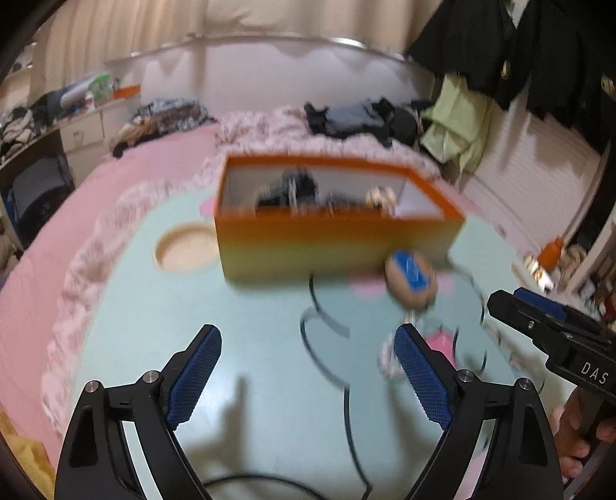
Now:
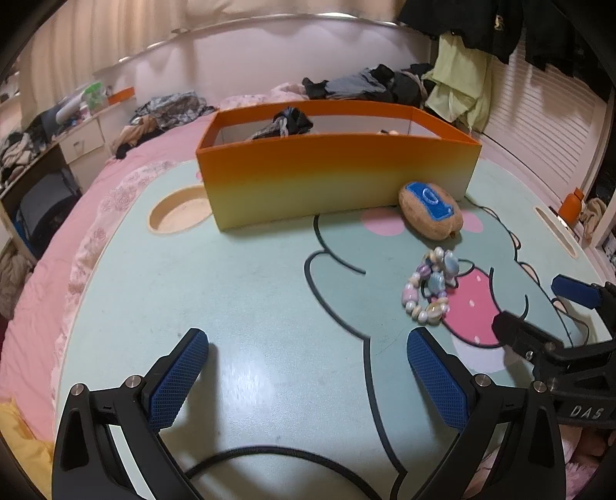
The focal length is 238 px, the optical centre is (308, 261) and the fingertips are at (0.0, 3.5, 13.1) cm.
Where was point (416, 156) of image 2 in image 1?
[404, 229]
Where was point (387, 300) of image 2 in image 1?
[365, 356]
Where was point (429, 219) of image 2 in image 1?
[408, 291]
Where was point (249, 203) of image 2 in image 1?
[255, 261]
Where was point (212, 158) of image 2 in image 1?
[228, 225]
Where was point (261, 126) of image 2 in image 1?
[269, 178]
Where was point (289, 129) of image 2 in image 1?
[297, 195]
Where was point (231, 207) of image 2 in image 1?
[239, 263]
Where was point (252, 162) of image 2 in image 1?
[262, 232]
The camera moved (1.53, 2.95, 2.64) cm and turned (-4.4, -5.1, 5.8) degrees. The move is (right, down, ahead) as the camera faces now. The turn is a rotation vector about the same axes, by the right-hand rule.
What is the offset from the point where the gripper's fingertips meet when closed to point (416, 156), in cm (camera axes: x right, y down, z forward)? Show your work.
Match in image 1: (404, 229)
Lens distortion: too large to triangulate
Depth by eye ≈ 15.2 cm
Right of the camera ≈ 8.1 cm
Down from the camera ≈ -7.8 cm
From the fingertips = (right, down, depth) − fingertips = (8.1, -7.8, 15.2) − (0.0, 3.5, 13.1) = (8.1, -11.3, 2.1) cm
Between the fingers? no
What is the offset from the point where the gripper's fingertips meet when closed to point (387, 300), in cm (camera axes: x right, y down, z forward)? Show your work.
Match in image 1: (365, 356)
Lens distortion: too large to triangulate
Depth by eye ≈ 13.0 cm
Right of the camera ≈ 4.5 cm
Down from the camera ≈ 2.2 cm
From the fingertips = (right, down, depth) − fingertips = (4.5, 2.2, 13.0) − (0.0, 3.5, 13.1) = (4.5, -1.3, -0.1) cm
Between the fingers? maybe
